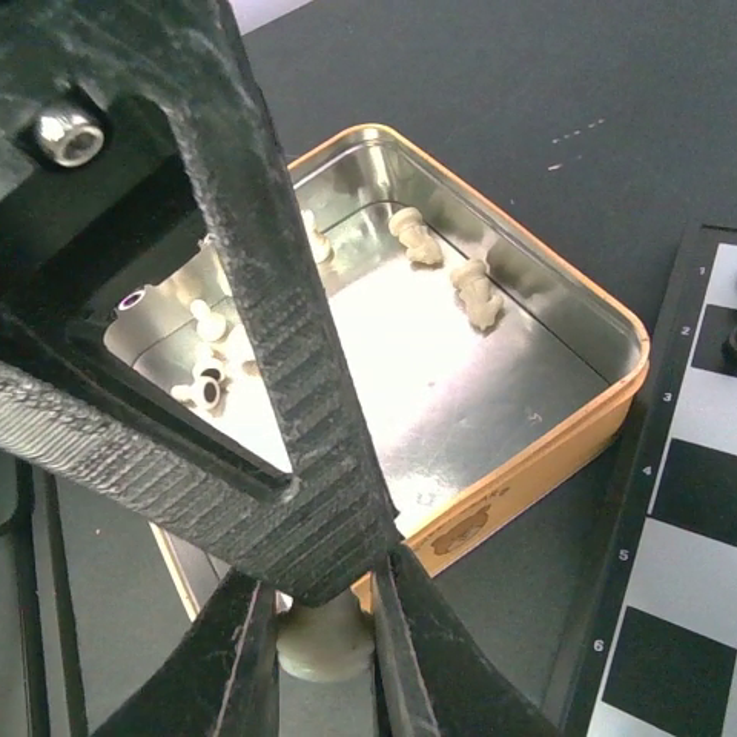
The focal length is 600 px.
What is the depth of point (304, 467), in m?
0.071
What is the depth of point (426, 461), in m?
0.254
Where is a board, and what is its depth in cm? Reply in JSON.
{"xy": [696, 637], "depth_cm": 18.7}
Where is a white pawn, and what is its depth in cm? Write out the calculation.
Pixel: (409, 229)
Opposite edges: (399, 212), (431, 265)
Span in the image = √((431 − 399)² + (265 − 212)²) = 62 px
Real span ≈ 3.2 cm
Distance from the camera = focal length × real span / span in the image = 600 × 3.2 / 62 = 31.0 cm
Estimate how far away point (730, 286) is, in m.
0.242
